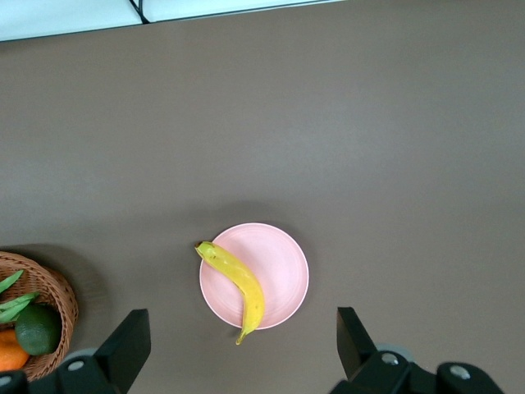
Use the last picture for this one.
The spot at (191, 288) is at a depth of 0.600 metres.
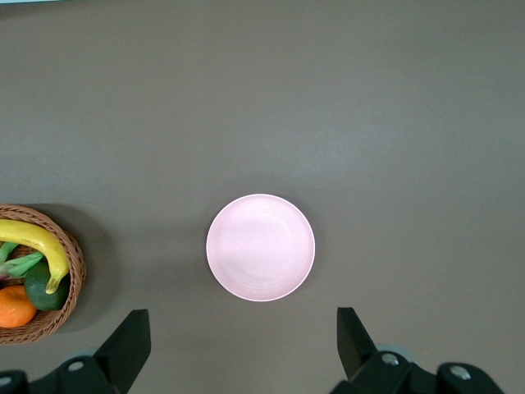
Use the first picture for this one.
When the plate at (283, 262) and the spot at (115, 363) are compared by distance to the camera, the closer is the spot at (115, 363).
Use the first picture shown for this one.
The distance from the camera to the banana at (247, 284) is 0.562 metres.
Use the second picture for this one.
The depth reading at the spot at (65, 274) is 0.550 metres.
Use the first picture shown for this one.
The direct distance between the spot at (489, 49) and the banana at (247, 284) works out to 0.609 metres.
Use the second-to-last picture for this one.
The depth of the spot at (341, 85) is 0.576 metres.
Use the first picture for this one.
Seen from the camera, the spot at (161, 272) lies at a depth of 0.598 metres.
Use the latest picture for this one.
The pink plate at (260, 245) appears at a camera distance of 0.597 metres.
